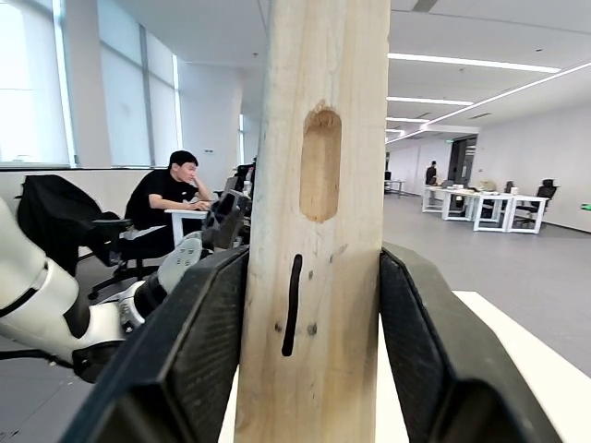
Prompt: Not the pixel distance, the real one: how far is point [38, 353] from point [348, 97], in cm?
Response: 36.4

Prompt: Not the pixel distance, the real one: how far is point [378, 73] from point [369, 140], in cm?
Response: 2.2

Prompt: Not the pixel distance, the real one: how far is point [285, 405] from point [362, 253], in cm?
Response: 4.8

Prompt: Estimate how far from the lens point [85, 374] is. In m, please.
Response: 0.277

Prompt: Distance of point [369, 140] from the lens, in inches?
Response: 3.4

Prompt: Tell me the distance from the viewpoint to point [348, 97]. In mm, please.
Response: 86

